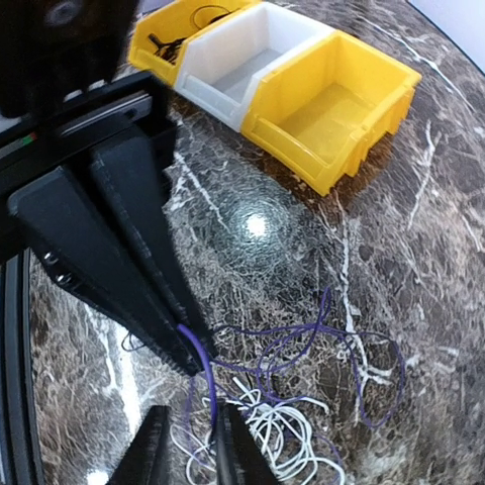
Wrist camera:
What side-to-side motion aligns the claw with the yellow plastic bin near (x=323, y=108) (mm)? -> 162 millimetres to the right.
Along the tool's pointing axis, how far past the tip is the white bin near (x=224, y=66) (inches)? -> Around 17.0 inches.
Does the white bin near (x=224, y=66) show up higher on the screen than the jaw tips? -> Yes.
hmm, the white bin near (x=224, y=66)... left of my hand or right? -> Right.
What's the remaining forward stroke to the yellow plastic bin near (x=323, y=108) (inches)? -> Around 14.1 inches.
